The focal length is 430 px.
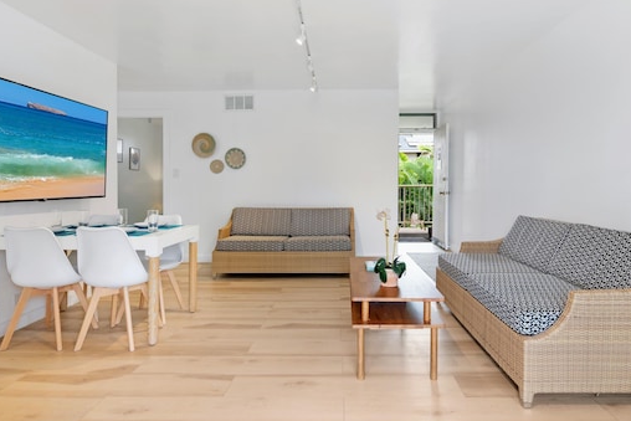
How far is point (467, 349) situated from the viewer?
2.89m

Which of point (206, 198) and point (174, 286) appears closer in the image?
point (174, 286)

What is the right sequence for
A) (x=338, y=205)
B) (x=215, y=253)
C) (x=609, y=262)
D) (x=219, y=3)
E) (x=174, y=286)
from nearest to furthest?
1. (x=609, y=262)
2. (x=219, y=3)
3. (x=174, y=286)
4. (x=215, y=253)
5. (x=338, y=205)

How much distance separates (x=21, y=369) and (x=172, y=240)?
117 centimetres

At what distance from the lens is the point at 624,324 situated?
6.83ft

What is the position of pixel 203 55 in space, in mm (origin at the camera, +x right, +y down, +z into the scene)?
(-1189, -1650, 4601)

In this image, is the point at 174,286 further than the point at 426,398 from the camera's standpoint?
Yes

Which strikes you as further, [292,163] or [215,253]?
[292,163]

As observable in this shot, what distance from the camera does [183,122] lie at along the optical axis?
6.32 m

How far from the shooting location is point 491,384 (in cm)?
238

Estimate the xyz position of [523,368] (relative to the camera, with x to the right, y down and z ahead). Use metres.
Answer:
(1.02, 0.77, 2.11)

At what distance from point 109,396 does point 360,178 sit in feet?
14.7

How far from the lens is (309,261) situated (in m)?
5.22

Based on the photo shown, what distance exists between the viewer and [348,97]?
6.16m

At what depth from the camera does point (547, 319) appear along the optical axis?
2.16 meters

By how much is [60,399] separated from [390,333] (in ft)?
6.88

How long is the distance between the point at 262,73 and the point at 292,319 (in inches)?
123

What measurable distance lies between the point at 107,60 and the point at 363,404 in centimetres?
423

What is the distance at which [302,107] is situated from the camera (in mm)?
6217

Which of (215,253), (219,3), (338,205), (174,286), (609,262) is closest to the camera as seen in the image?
(609,262)

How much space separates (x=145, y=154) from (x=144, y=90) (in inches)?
94.5

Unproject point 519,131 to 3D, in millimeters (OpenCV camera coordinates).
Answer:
(2117, -824, 4383)

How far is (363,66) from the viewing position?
496cm
